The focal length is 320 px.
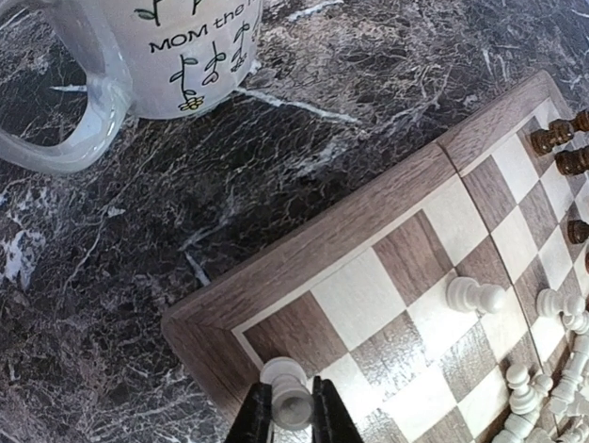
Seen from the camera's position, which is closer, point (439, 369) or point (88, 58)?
point (88, 58)

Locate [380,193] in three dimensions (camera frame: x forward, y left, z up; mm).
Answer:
(129, -35, 11)

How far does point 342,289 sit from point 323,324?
0.050 ft

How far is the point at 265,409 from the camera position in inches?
2.90

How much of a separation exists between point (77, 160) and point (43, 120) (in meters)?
0.068

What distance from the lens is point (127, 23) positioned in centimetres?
6.9

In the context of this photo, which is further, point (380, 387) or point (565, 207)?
point (565, 207)

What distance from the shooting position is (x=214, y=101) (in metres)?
0.136

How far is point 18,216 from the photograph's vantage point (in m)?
0.123

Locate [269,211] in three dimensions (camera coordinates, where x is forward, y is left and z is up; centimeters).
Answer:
(14.7, 1.1, 0.4)

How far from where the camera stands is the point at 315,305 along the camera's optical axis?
0.392 ft

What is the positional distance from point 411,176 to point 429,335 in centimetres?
6.9

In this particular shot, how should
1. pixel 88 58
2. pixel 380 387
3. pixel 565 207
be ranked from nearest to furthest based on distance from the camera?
pixel 88 58
pixel 380 387
pixel 565 207

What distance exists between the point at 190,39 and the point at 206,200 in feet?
0.241

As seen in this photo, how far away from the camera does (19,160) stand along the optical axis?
7.2cm

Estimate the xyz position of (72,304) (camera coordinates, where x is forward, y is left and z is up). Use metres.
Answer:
(0.125, 0.105, -0.040)

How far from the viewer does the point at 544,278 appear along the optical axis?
14.2 centimetres

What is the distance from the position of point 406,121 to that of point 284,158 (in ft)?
0.240

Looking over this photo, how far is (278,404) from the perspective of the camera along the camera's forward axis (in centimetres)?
7.7

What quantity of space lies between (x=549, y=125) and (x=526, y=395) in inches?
6.37

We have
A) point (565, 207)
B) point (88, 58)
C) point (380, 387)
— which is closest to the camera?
point (88, 58)

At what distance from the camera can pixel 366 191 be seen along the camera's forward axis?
128mm

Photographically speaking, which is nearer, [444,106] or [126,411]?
[126,411]
